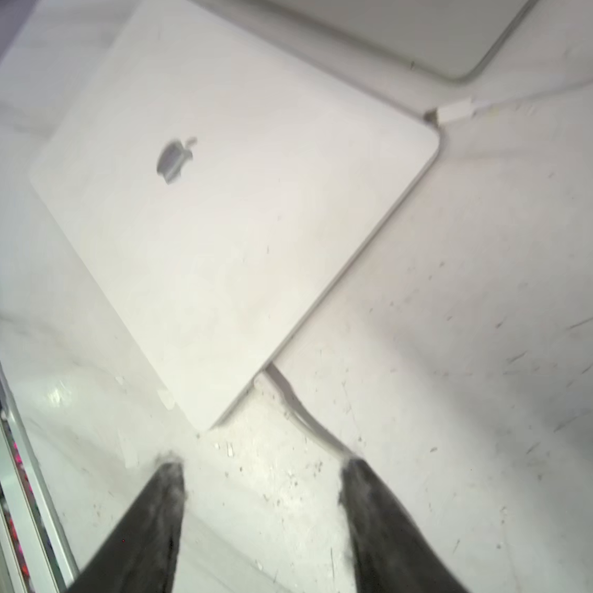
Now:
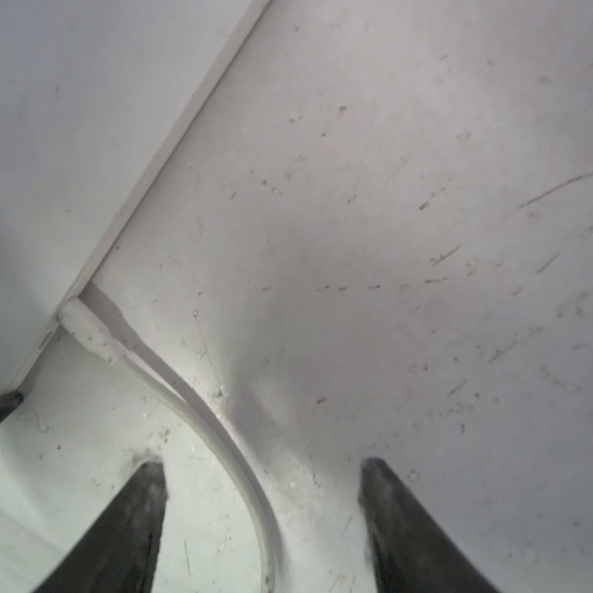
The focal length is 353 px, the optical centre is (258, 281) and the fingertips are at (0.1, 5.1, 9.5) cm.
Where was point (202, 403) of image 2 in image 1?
[344, 446]
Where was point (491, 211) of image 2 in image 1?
[546, 331]
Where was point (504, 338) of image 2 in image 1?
[564, 415]
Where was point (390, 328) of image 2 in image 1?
[481, 402]
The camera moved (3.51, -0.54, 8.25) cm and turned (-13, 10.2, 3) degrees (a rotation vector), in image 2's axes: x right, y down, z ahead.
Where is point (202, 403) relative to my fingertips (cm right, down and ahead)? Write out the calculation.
In image 1: (344, 446)
Lens distortion: small
Corrected for the turn = (344, 446) rotated by (13, -10.2, -3) degrees = (281, 351)
Parallax in x = 281 - 202 = 79 px
Pixels from centre = 281 - 258 = 23 px
Depth = (focal length * move right - pixels from centre * move ahead) / parallax = (353 * 3.51 - 23 * 8.25) / 79 = (1239.03 - 189.75) / 79 = 1049.28 / 79 = 13.3 cm
Right of the camera ≈ -2.1 cm
Down from the camera ≈ 4.3 cm
From the fingertips = (right, down, depth) - fingertips = (-2.1, 4.3, 13.3) - (0.1, 5.1, 9.5) = (-2.2, -0.8, 3.8) cm
If I closed now, would that point be between the fingertips? no
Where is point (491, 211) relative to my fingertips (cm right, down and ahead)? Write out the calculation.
In image 1: (546, 331)
Lens distortion: small
Corrected for the turn = (546, 331) rotated by (13, -10.2, -3) degrees = (453, 237)
Parallax in x = 453 - 491 = -38 px
Pixels from centre = 453 - 258 = 195 px
Depth = (focal length * move right - pixels from centre * move ahead) / parallax = (353 * 3.51 - 195 * 8.25) / (-38) = (1239.03 - 1608.75) / (-38) = -369.72 / (-38) = 9.7 cm
Right of the camera = (x - centre x) * depth / focal length = (491 - 258) * 9.7 / 353 = 6.4 cm
Down from the camera = (y - centre y) * depth / focal length = (211 - 281) * 9.7 / 353 = -1.9 cm
From the fingertips = (right, down, depth) - fingertips = (6.4, -1.9, 9.7) - (0.1, 5.1, 9.5) = (6.3, -7.0, 0.2) cm
If I closed now, would that point be between the fingertips? no
